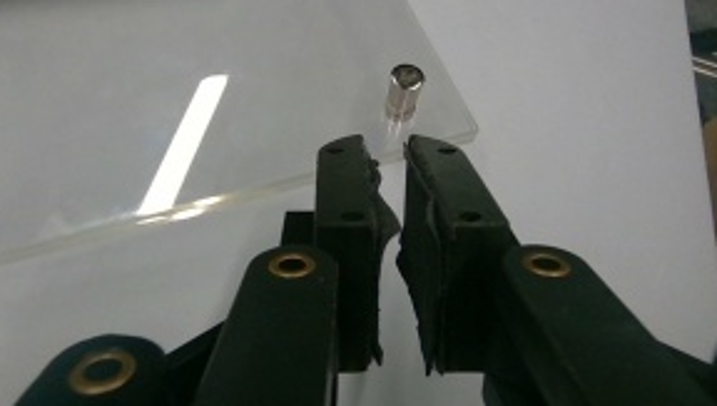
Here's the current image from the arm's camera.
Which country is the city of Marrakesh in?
Morocco

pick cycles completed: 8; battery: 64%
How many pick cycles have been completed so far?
8 pick cycles have been completed.

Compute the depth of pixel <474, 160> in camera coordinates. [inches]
6.0 inches.

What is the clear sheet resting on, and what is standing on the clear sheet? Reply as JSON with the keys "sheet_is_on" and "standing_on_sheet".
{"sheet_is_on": "white surface", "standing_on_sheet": "small silver metal cylinder"}

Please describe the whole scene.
A black two-jawed gripper reaches in from the bottom of the view over a white surface. Beyond its jaws, a small shiny metal piece stands near the corner of a clear sheet. A bright strip of light is reflected in the sheet on the left.

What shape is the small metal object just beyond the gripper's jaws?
It is a short cylinder.

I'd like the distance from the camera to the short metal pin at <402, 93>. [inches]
5.3 inches.

